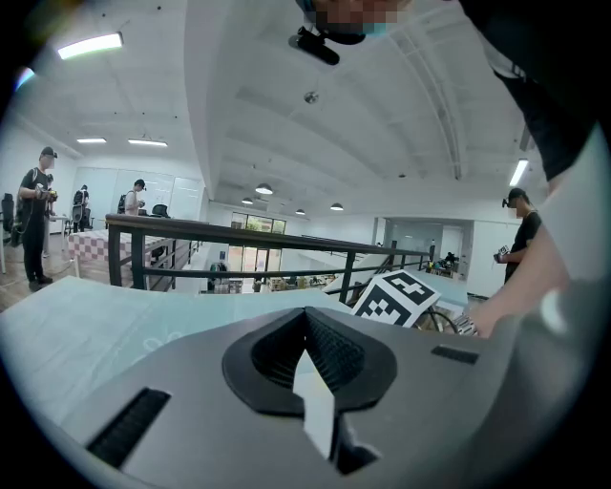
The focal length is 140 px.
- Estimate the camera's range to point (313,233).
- 6.63 meters
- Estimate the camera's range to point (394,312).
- 0.12 meters
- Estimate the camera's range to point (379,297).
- 0.14 meters
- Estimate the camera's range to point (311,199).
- 6.55 meters
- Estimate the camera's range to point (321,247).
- 0.98 meters
